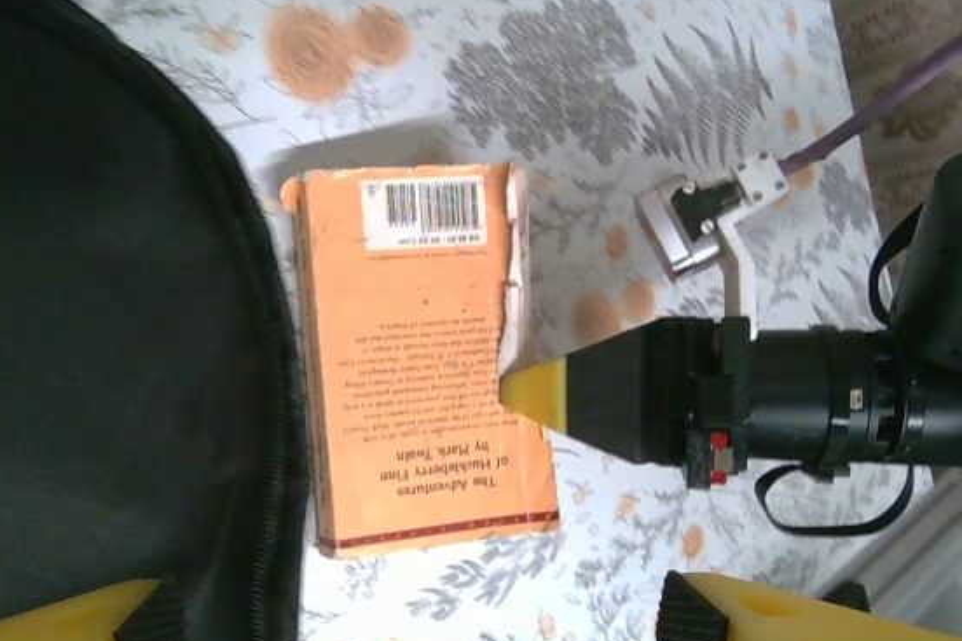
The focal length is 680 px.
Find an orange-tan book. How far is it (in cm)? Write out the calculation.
Location: (412, 254)
Endpoints: (402, 168), (441, 541)
Size in the image = sqrt((441 - 402)**2 + (541 - 168)**2) = 375 px
Actual size ~ 17.2 cm
Distance = focal length * actual size / size in the image = 680 * 17.2 / 375 = 31.2 cm
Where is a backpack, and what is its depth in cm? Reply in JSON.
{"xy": [75, 400], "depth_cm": 17.6}
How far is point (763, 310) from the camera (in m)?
0.494
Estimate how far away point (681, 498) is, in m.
0.442
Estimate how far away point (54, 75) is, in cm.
18.5
